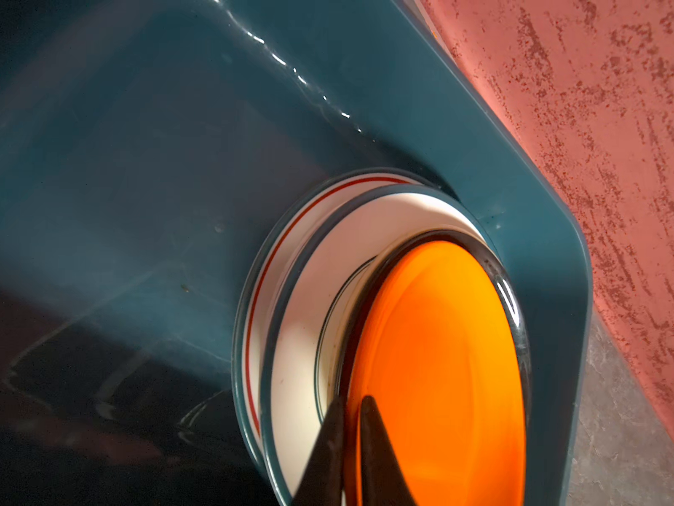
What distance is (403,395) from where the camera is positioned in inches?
4.67

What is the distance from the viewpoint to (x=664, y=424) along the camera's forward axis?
440 mm

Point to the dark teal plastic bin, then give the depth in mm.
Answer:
(388,87), 168 mm

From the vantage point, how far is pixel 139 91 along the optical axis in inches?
5.78

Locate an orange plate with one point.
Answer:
(432, 350)

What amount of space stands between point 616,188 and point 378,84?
0.28 metres

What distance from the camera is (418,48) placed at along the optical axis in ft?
0.48

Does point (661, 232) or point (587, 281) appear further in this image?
point (661, 232)

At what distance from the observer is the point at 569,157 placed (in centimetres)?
28.4

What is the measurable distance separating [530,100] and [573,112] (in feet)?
0.13

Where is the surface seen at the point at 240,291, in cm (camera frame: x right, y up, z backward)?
(-5.3, -2.0, -16.1)

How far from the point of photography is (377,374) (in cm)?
11.0

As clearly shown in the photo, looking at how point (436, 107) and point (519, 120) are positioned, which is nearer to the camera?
point (436, 107)

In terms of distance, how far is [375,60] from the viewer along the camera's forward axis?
15.9 cm

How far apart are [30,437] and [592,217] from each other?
468 mm

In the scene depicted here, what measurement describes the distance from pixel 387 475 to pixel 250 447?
89mm

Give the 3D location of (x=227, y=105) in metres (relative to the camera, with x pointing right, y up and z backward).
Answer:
(-0.062, 0.078, -0.165)

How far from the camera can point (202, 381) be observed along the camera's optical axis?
15.0cm

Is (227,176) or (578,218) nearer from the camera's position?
(227,176)
